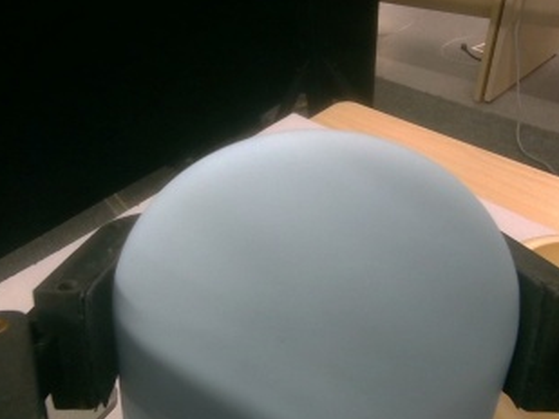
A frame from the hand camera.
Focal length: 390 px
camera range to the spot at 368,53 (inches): 54.1
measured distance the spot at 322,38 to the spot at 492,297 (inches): 55.1
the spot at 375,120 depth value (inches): 21.7
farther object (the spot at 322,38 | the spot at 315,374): spot at 322,38
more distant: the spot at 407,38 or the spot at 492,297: spot at 407,38
